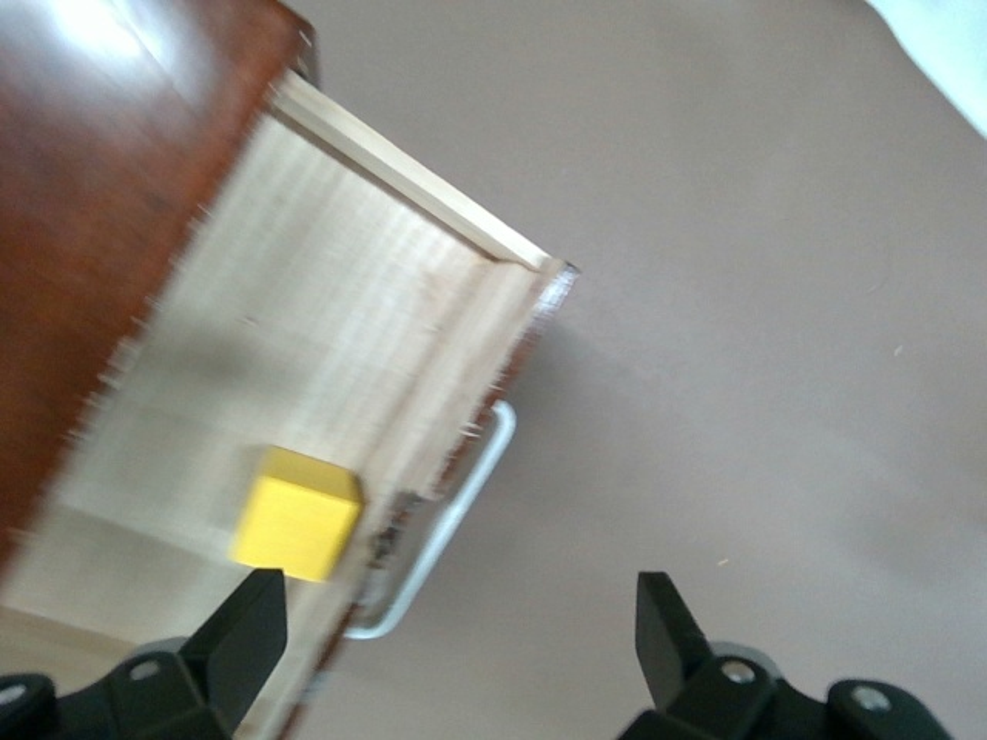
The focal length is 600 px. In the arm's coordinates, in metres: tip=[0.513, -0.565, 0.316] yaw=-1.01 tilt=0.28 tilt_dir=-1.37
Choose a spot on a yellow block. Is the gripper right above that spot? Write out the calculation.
Yellow block: pixel (303, 509)
Spot straight below the gripper: (394, 429)
Gap right in the image ≈ -0.052 m
Gap up in the image ≈ -0.031 m
Image right, in the arm's axes = (cos(yaw), sin(yaw)) = (cos(-1.01), sin(-1.01)) = (0.532, -0.847)
Image up, in the arm's axes = (-sin(yaw), cos(yaw)) = (0.847, 0.532)
Move = gap right * image right + gap up * image up = -0.052 * (0.532, -0.847) + (-0.031) * (0.847, 0.532) = (-0.054, 0.028) m
Goal = tip + move = (0.513, -0.565) + (-0.054, 0.028) = (0.459, -0.537) m
Length of the move = sqrt((-0.054)^2 + 0.028^2) = 0.061 m
Lined up (within 0.02 m)? 0.061 >= 0.02, so no
